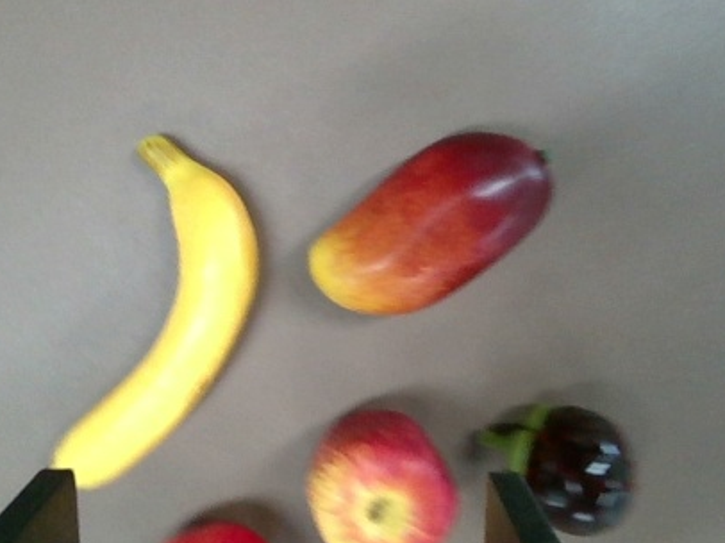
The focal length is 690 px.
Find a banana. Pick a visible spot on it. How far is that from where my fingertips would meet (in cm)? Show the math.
Where the fingertips would meet: pixel (281, 508), depth ≈ 16.4 cm
Banana: pixel (186, 320), depth ≈ 34.4 cm
Forward = object depth - fingertip depth = 34.4 - 16.4 = 18.0 cm
Right of the fingertips ≈ -5.8 cm
Down from the fingertips ≈ -2.6 cm
Distance = sqrt(forward^2 + right^2 + down^2) = sqrt(18.0^2 + (-5.8)^2 + (-2.6)^2) = 19.1 cm
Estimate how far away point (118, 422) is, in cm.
35.0
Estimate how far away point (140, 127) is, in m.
0.367
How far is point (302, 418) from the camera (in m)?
0.382
